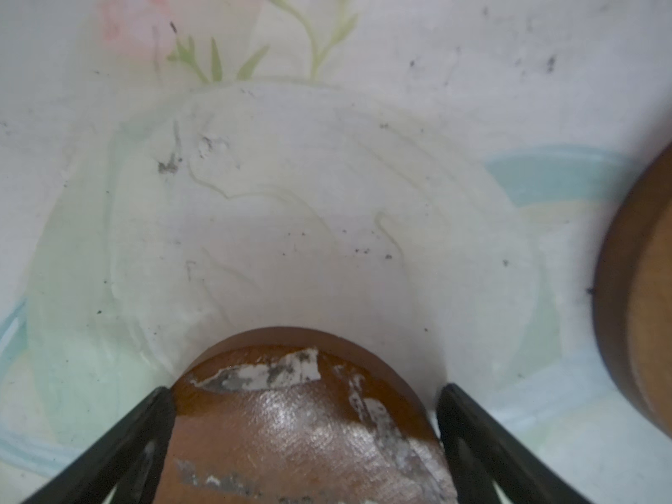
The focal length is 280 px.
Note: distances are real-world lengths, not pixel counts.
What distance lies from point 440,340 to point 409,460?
3.6cm

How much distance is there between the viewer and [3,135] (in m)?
0.09

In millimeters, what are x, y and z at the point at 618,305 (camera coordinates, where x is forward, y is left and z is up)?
(85, -75, -13)

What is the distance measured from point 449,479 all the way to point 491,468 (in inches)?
0.96

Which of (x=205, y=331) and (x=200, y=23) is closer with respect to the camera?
(x=200, y=23)

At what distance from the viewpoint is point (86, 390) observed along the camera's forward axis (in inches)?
4.22

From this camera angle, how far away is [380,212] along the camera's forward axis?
90 mm

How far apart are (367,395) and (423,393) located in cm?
2.4

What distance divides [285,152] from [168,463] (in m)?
0.11

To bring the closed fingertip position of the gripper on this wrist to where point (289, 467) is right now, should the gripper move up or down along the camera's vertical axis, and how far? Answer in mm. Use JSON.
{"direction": "down", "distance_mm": 19}

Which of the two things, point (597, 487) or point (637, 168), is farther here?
point (597, 487)

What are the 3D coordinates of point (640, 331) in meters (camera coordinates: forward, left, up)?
(0.084, -0.079, -0.019)

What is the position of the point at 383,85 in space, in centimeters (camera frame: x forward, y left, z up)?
(8.3, -1.3, 4.5)

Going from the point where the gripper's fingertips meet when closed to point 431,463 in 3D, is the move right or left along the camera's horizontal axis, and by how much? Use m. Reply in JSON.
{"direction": "right", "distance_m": 0.040}

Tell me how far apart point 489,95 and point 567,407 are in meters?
0.10

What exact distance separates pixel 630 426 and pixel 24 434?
23.0cm

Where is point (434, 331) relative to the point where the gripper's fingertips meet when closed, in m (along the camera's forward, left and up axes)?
(0.003, -0.043, 0.024)

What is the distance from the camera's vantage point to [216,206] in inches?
3.58

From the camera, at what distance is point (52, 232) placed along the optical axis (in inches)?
3.71

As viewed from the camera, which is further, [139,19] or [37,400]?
[37,400]

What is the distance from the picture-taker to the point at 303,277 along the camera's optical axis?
0.312 feet

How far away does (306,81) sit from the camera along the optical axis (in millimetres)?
83

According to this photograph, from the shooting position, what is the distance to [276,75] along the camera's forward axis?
8.3cm

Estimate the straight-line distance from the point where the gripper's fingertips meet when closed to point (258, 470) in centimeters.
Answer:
2.6

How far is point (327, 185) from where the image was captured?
8.9cm
